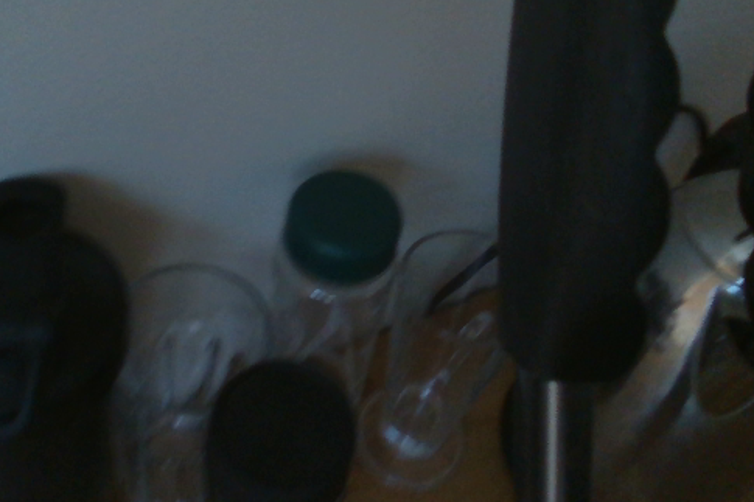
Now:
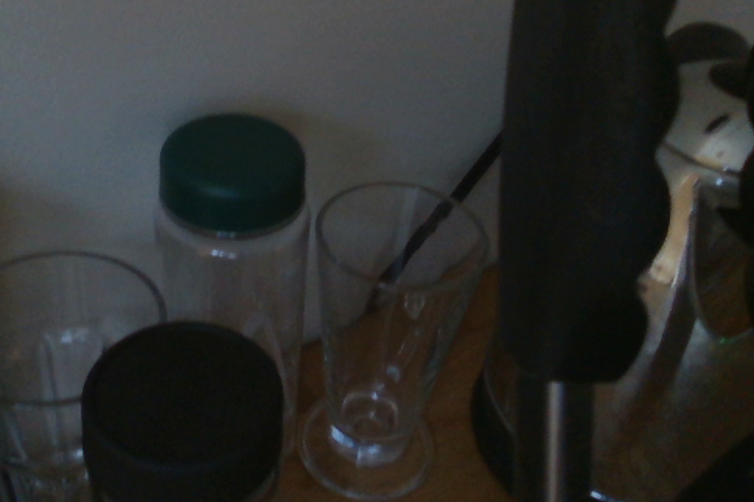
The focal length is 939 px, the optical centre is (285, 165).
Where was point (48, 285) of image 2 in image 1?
[180, 287]
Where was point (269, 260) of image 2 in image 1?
[360, 304]
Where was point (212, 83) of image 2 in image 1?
[334, 144]
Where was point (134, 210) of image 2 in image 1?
[253, 231]
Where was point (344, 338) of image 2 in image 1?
[408, 361]
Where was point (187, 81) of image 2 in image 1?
[314, 142]
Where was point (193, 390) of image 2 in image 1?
[291, 421]
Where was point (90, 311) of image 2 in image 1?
[209, 310]
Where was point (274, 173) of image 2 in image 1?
[375, 243]
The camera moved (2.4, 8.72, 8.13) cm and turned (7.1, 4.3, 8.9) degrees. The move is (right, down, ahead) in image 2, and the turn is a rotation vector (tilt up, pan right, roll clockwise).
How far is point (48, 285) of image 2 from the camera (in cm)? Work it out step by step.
In image 1: (180, 287)
Lens distortion: small
With the camera's turn undone = (180, 287) rotated by (-7.1, -4.3, -8.9) degrees = (135, 431)
Parallax in y = 431 − 285 = 146 px
Pixels from centre = 431 − 165 = 266 px
Depth = (focal length × move down − pixels from centre × move ahead) / parallax = (939 × 8.72 − 266 × 8.13) / 146 = (8188.08 − 2162.58) / 146 = 6025.5 / 146 = 41.3 cm
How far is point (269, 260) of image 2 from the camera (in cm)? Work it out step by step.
In image 1: (360, 304)
Lens distortion: small
With the camera's turn undone = (360, 304) rotated by (-7.1, -4.3, -8.9) degrees = (321, 416)
Parallax in y = 416 − 260 = 156 px
Pixels from centre = 416 − 165 = 251 px
Depth = (focal length × move down − pixels from centre × move ahead) / parallax = (939 × 8.72 − 251 × 8.13) / 156 = (8188.08 − 2040.63) / 156 = 6147.45 / 156 = 39.4 cm
